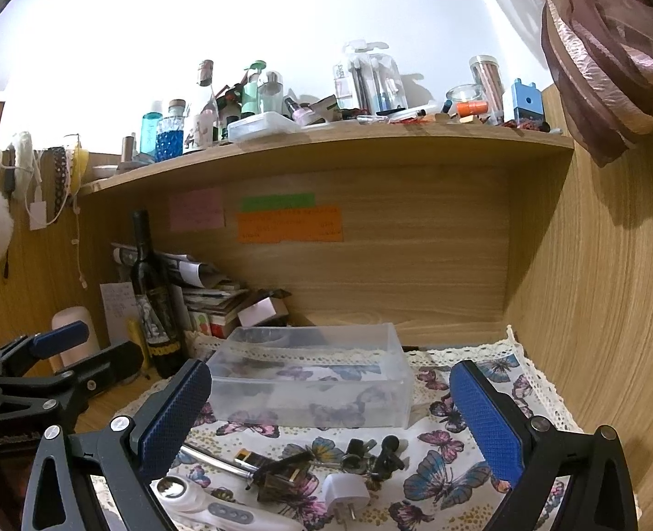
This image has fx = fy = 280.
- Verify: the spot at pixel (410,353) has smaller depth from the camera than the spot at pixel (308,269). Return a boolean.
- True
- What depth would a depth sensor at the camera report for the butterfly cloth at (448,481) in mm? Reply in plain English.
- 200 millimeters or so.
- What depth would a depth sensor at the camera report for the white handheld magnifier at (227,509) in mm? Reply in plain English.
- Somewhere near 168 millimeters.
